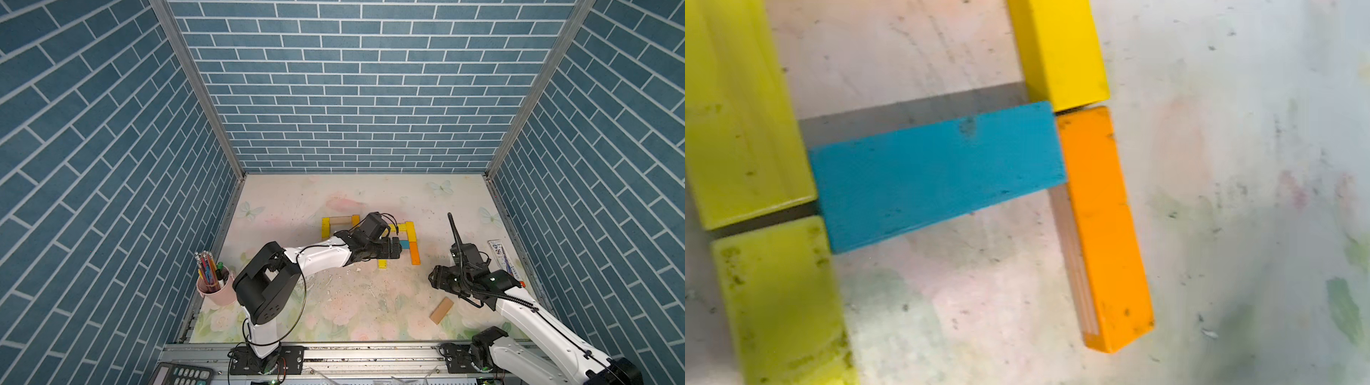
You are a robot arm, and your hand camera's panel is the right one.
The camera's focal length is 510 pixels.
**Question:** Does the orange plank at [1107, 228] measure less than 5.5 centimetres from side to side?
(A) Yes
(B) No
**Answer:** A

**Question:** So how far away from us is the orange plank at [1107, 228] in this picture?
(A) 3.5 centimetres
(B) 19.9 centimetres
(C) 6.2 centimetres
(D) 11.1 centimetres
**Answer:** B

